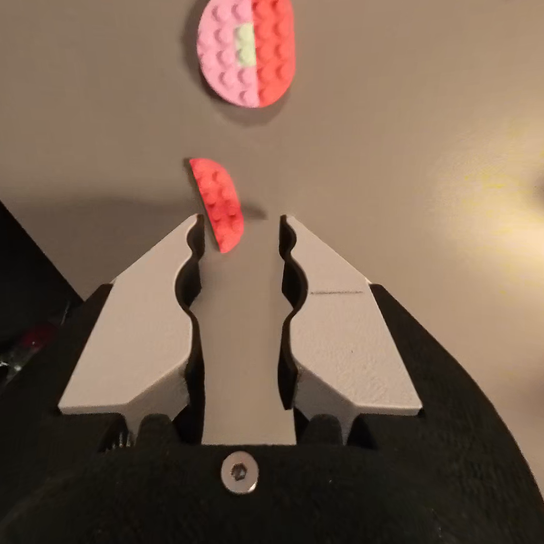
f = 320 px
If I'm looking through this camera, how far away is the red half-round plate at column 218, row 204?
155 mm
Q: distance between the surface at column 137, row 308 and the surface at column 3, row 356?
379 mm
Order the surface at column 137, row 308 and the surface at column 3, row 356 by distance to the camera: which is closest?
The surface at column 137, row 308
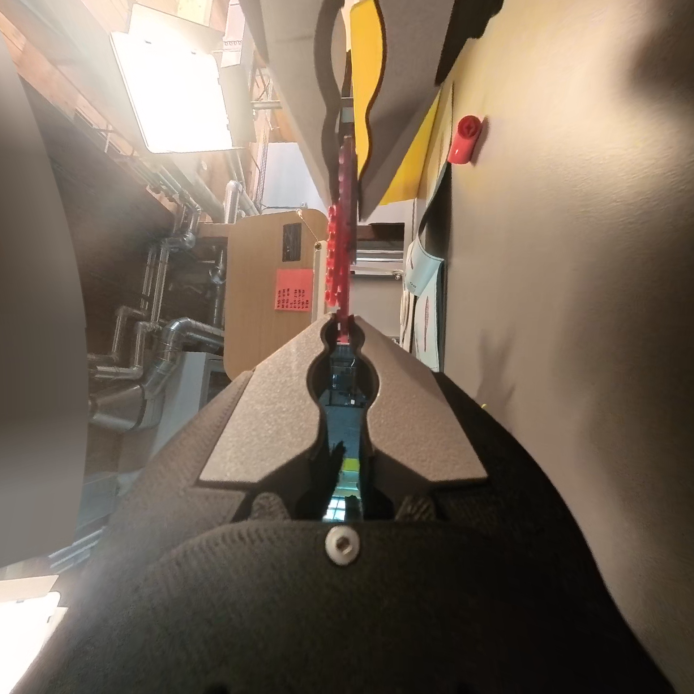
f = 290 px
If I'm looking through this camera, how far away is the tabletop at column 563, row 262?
101 mm
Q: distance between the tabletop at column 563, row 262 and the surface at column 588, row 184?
24 mm
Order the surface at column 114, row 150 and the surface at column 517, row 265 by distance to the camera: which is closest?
The surface at column 517, row 265
